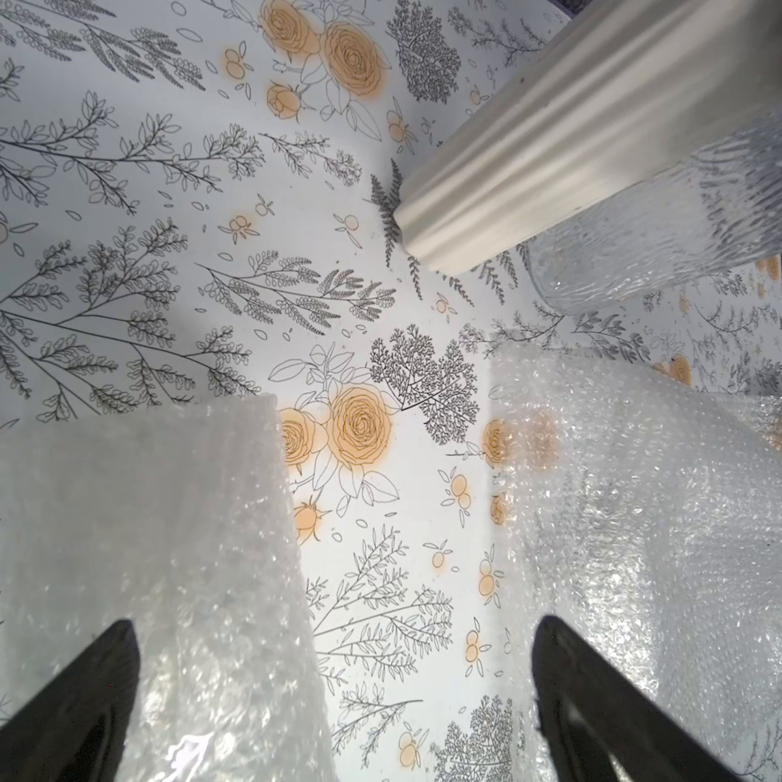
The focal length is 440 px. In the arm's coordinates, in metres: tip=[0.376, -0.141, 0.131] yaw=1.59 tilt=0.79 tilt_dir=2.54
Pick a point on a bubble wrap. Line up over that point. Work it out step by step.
Bubble wrap: at (148, 525)
Going straight down, the gripper lands at: (259, 589)
Error right in the picture ≈ -0.033 m
Error up in the picture ≈ 0.020 m
Picture right, in the arm's axes = (cos(yaw), sin(yaw)) = (cos(1.59), sin(1.59)) = (-0.019, 1.000)
Picture up, in the arm's axes = (-sin(yaw), cos(yaw)) = (-1.000, -0.019)
Move = error right * picture right + error up * picture up = -0.033 * (-0.019, 1.000) + 0.020 * (-1.000, -0.019) = (-0.019, -0.033) m
New position = tip + move = (0.376, -0.141) + (-0.019, -0.033) = (0.357, -0.174) m
Distance to move = sqrt((-0.019)^2 + (-0.033)^2) = 0.038 m
Lined up already (within 0.02 m)? 0.038 >= 0.02, so no
